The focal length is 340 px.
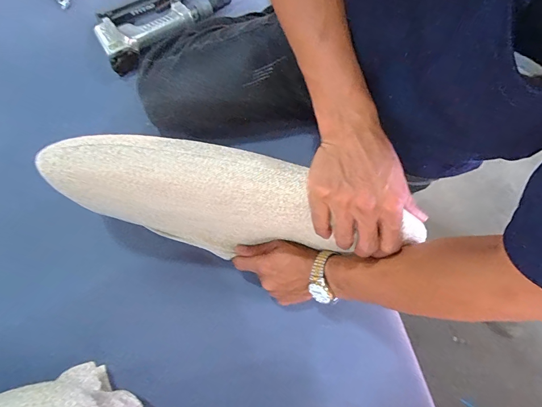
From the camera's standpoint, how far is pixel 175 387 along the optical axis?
460mm

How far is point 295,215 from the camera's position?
1.190 feet

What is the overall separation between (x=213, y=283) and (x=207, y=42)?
34.8cm

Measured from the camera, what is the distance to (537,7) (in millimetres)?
160

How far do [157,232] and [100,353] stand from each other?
0.599 ft

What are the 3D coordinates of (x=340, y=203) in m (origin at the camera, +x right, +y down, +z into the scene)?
(0.064, 0.000, 0.311)

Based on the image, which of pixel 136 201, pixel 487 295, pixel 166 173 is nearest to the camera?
pixel 487 295

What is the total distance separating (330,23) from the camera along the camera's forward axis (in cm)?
30.4

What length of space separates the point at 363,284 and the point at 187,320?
0.274 m

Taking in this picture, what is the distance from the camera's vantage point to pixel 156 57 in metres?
0.498

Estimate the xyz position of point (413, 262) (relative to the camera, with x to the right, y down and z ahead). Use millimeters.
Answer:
(129, 54, 306)

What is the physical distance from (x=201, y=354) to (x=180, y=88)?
380mm

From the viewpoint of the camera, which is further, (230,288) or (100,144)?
(230,288)

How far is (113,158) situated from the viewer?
13.52 inches

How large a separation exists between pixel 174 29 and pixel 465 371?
1322mm

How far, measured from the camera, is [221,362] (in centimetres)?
47.6

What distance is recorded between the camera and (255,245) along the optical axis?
468mm

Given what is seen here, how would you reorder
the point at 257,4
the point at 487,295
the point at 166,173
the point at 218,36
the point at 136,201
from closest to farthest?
the point at 487,295
the point at 166,173
the point at 136,201
the point at 218,36
the point at 257,4

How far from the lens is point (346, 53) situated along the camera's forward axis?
1.017 feet

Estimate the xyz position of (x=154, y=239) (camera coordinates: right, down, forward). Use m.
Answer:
(-0.182, 0.056, 0.529)

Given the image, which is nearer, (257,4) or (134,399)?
(134,399)

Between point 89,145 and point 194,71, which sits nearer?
point 89,145

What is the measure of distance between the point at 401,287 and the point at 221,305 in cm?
28.6
